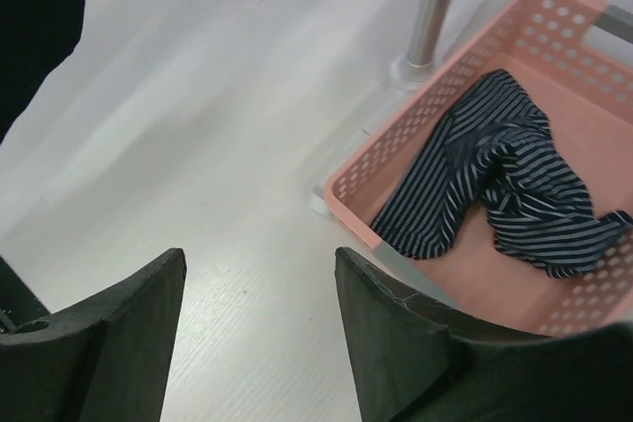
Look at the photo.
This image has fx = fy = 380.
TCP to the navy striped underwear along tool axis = 12.8 cm
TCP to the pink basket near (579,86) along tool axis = 25.4 cm
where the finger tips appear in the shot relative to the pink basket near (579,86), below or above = below
